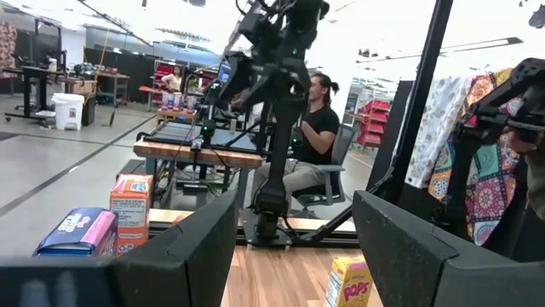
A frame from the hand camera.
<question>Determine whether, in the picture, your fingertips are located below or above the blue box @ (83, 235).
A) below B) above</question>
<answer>B)</answer>
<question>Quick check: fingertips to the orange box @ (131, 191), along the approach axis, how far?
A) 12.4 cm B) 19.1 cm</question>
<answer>B)</answer>
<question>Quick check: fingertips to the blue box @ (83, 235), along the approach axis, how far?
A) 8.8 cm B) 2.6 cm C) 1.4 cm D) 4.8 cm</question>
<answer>A)</answer>
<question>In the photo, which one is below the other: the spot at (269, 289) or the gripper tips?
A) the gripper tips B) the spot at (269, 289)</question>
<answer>B)</answer>
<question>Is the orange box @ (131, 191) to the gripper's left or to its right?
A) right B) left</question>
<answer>B)</answer>
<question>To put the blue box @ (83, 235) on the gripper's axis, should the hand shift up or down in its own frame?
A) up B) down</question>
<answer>B)</answer>
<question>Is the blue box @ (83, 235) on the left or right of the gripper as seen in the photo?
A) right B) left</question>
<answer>B)</answer>
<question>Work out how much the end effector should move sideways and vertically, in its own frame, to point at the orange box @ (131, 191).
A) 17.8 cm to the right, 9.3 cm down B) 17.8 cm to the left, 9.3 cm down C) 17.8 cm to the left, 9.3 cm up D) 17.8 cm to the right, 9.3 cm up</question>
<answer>B)</answer>
